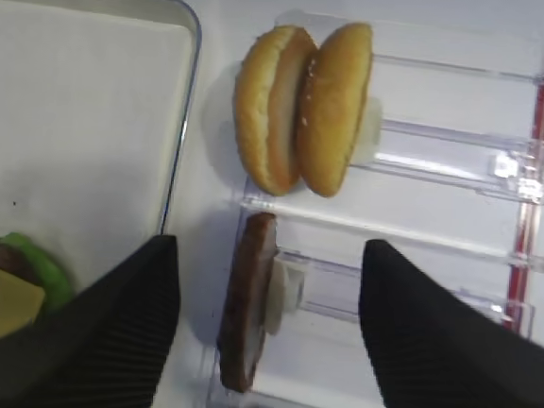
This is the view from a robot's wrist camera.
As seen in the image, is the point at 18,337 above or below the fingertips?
below
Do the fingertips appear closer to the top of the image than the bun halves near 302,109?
no
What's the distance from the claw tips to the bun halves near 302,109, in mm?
126
